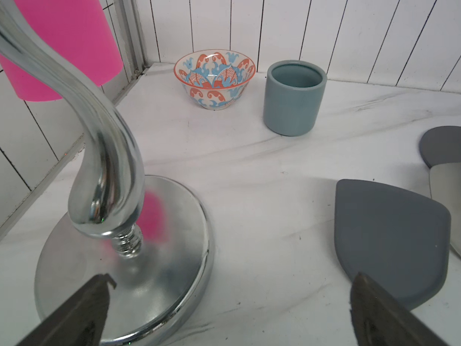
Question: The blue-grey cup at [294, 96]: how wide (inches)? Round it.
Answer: Approximately 3 in.

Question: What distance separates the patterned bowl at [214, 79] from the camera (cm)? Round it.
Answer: Approximately 41 cm.

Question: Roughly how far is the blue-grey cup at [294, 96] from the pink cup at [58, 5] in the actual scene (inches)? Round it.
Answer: Straight line: 9 in.

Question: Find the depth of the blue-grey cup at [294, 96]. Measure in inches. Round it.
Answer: About 12 in from the camera.

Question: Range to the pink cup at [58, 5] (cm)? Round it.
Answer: Estimated at 17 cm.

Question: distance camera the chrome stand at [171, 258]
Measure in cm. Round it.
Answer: 20 cm or so.

